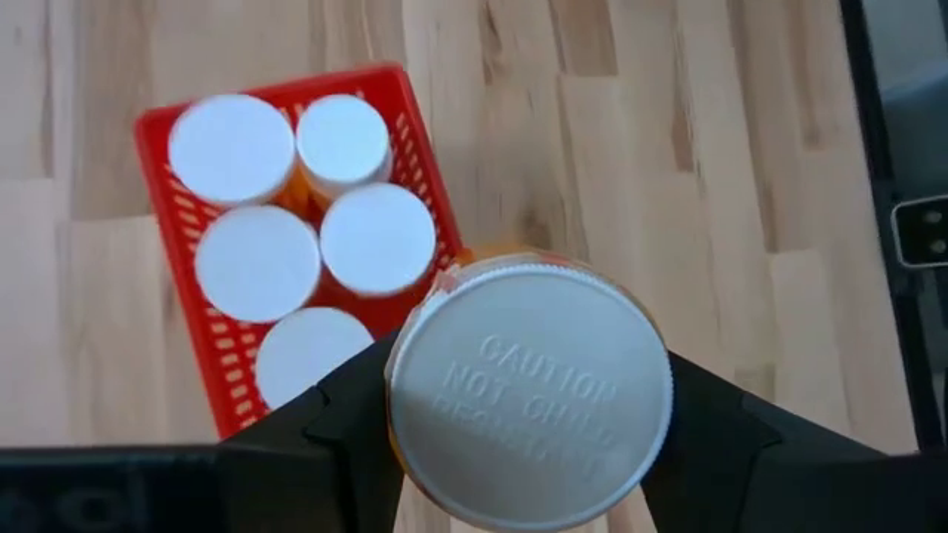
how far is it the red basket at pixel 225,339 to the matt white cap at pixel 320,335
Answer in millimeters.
41 millimeters

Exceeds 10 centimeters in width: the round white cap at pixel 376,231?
nope

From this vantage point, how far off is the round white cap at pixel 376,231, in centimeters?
18.9 centimeters

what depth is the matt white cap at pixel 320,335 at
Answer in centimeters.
18.2 centimeters

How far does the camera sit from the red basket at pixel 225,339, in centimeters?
18.9 centimeters

